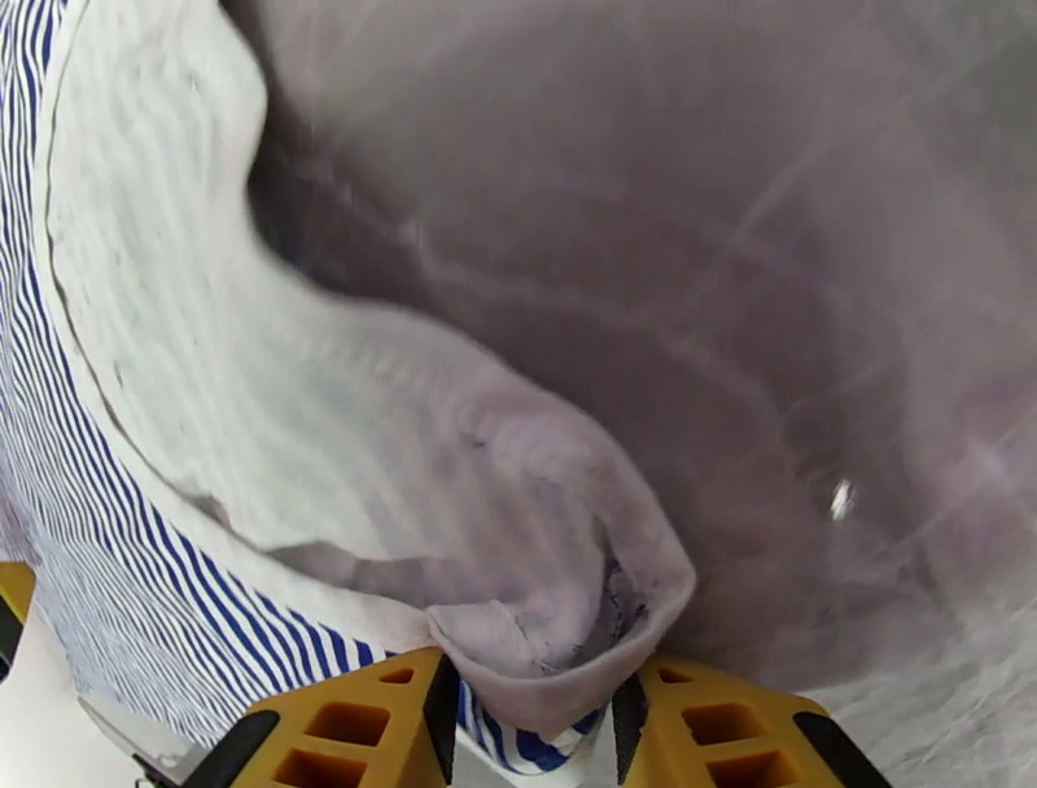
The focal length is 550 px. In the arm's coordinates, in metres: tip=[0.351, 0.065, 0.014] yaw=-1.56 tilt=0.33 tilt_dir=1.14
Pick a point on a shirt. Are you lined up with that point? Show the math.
Shirt: pixel (556, 635)
Going straight down, the gripper lands at: (546, 668)
Gap right in the image ≈ 0.003 m
Gap up in the image ≈ 0.012 m
Image right, in the arm's axes = (cos(yaw), sin(yaw)) = (cos(-1.56), sin(-1.56)) = (0.011, -1.000)
Image up, in the arm's axes = (-sin(yaw), cos(yaw)) = (1.000, 0.011)
Move = gap right × image right + gap up × image up = 0.003 × (0.011, -1.000) + 0.012 × (1.000, 0.011) = (0.012, -0.003) m
New position = tip + move = (0.351, 0.065) + (0.012, -0.003) = (0.363, 0.062) m
Length of the move = √(0.012² + (-0.003)²) = 0.012 m
Lined up (within 0.02 m)? 0.012 < 0.02, so yes
